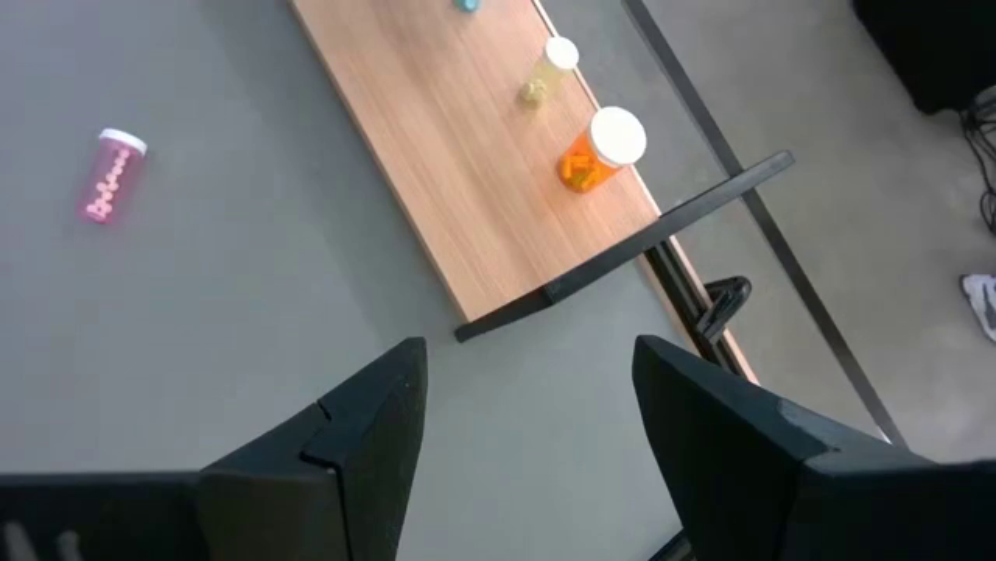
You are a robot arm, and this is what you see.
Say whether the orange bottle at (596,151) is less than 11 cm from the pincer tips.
nope

